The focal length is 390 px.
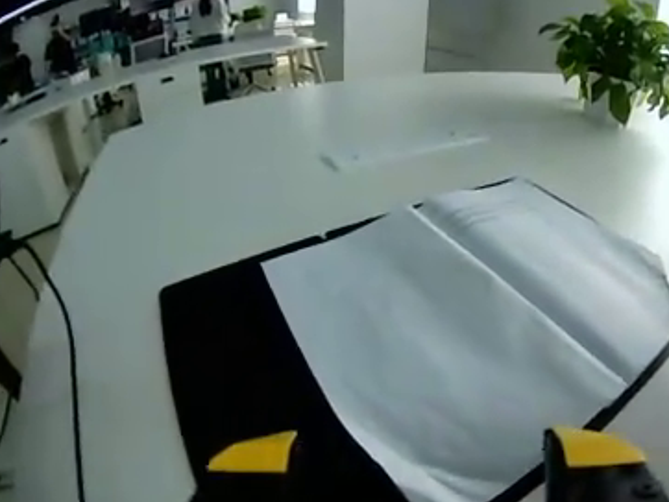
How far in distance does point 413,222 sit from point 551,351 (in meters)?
0.205

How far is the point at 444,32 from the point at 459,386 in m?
3.871

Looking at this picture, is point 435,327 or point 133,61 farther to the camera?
point 133,61

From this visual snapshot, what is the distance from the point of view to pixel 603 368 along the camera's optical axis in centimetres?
23.2

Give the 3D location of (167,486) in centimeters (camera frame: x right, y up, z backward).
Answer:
(-12.2, -15.2, -21.0)

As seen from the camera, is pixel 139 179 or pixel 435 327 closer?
pixel 435 327

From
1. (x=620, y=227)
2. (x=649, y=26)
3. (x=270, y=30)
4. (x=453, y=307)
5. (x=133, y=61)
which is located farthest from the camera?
(x=270, y=30)

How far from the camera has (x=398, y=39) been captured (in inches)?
108.11

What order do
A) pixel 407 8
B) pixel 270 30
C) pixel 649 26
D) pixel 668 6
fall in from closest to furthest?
1. pixel 649 26
2. pixel 668 6
3. pixel 407 8
4. pixel 270 30

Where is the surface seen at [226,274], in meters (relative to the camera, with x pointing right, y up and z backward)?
(-0.110, -0.022, -0.385)

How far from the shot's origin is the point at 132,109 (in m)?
4.386

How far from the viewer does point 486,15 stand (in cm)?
273.3

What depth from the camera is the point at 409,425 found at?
0.233 metres

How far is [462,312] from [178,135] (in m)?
0.738

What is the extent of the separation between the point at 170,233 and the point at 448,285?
337 millimetres

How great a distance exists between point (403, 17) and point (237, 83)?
212.6cm

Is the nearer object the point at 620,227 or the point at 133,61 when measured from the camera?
the point at 620,227

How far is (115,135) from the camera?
2.951 ft

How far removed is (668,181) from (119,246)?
0.871 metres

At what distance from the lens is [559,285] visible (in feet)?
1.010

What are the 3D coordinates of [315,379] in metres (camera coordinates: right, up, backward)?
(-0.017, -0.092, -0.274)

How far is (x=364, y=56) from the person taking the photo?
273.5cm

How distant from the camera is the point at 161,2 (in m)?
3.812
